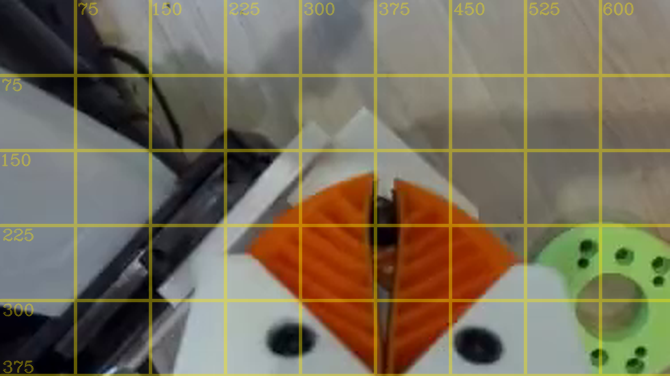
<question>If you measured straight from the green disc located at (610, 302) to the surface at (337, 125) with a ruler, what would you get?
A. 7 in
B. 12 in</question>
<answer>A</answer>
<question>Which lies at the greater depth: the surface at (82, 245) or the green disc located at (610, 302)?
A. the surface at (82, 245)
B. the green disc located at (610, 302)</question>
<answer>B</answer>
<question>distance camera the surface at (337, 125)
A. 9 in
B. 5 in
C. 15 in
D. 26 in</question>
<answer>C</answer>
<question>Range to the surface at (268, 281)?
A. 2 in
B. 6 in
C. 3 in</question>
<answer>B</answer>
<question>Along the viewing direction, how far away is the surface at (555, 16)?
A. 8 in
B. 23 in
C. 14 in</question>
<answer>C</answer>
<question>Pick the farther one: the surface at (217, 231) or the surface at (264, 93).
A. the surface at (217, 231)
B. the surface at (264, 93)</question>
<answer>B</answer>
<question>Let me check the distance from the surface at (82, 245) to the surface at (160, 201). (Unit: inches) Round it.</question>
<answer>1 in</answer>
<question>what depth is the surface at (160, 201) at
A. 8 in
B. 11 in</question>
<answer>A</answer>
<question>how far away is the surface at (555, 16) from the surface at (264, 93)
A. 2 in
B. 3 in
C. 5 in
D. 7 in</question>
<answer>D</answer>
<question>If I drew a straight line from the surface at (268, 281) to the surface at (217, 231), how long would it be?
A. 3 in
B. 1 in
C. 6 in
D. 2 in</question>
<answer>D</answer>
